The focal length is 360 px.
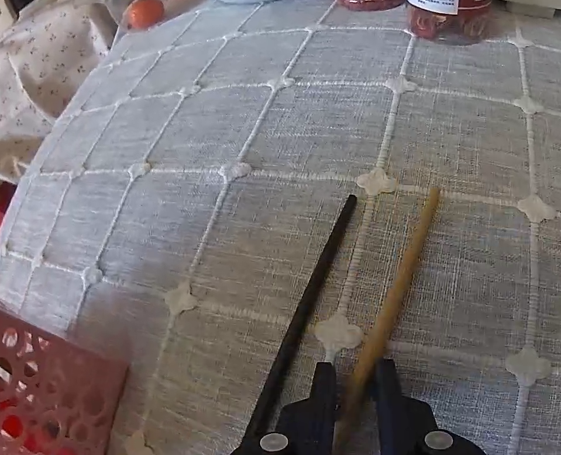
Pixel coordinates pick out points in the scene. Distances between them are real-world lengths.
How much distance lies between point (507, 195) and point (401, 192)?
0.155 ft

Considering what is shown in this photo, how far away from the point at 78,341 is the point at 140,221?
0.07 meters

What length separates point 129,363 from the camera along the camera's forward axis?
14.9 centimetres

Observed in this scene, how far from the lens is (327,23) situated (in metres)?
0.24

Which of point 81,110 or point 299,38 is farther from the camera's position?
point 81,110

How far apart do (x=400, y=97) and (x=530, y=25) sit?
140mm

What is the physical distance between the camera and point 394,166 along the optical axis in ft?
0.52

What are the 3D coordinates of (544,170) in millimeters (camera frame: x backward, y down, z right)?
(-133, -32, 118)

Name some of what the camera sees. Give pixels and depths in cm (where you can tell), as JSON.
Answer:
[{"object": "black chopstick", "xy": [305, 315], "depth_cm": 13.2}, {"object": "basket", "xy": [13, 409]}, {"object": "wooden chopstick", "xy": [393, 304], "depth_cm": 12.5}]

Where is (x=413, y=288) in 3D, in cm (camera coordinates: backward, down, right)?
(-12.6, 2.2, 4.9)

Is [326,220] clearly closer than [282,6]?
Yes

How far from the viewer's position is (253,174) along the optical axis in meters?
0.18

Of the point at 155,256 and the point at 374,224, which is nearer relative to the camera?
the point at 374,224

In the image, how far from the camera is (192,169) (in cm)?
19.6

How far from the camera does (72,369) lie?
0.12 m

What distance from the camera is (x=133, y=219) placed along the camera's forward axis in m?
0.19

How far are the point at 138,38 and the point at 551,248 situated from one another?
422 millimetres

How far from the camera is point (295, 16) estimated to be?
0.854 ft
